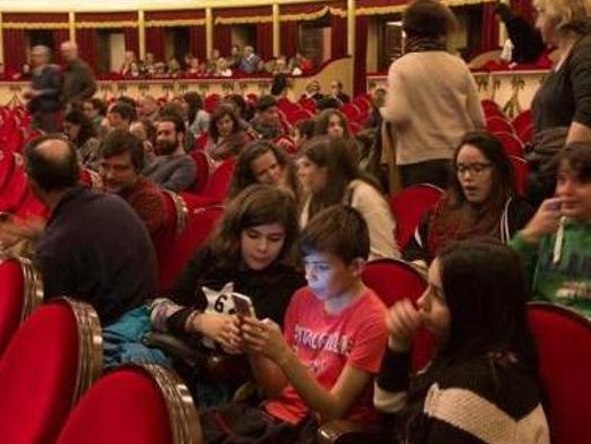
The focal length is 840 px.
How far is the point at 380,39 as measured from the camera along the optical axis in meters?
18.0

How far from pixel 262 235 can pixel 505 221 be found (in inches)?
32.1

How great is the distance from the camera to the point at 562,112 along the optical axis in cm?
302

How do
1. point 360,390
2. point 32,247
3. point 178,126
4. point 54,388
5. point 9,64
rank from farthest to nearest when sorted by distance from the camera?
point 9,64, point 178,126, point 32,247, point 360,390, point 54,388

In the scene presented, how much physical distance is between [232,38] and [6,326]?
62.5 ft

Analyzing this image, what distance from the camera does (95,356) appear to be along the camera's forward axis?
1577 millimetres

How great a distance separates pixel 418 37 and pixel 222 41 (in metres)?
17.4

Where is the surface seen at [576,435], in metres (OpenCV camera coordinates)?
(0.51, 0.39, 1.58)

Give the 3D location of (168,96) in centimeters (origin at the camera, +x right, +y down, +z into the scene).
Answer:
(-264, -261, 1721)

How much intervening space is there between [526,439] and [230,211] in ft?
3.80

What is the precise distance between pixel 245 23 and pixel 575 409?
759 inches

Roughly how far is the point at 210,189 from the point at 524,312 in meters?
3.47

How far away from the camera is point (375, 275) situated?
7.16 feet

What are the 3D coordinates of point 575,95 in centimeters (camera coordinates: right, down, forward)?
(93, -42, 289)

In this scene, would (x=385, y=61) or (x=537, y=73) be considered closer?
(x=537, y=73)

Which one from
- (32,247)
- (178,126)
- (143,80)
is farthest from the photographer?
(143,80)

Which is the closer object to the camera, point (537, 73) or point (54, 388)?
point (54, 388)

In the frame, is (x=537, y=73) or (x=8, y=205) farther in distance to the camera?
(x=537, y=73)

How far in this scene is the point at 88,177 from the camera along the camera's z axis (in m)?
4.57

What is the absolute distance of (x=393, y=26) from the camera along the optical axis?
49.7ft

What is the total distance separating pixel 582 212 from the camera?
85.5 inches

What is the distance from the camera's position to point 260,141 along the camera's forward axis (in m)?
3.66

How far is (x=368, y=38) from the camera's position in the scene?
58.6 feet
